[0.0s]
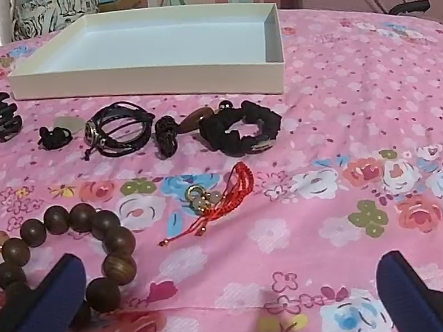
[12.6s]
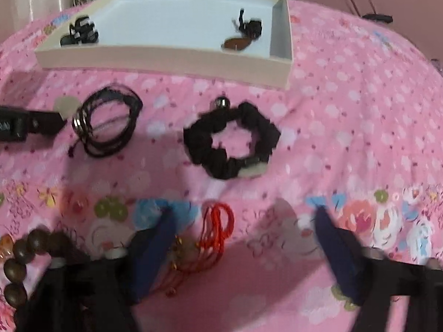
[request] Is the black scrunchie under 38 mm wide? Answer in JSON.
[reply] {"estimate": false}
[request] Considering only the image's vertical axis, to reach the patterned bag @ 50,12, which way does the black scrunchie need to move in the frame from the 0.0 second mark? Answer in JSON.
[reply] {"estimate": "up"}
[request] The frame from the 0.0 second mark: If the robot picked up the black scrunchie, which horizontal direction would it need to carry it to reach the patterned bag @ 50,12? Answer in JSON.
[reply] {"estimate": "left"}
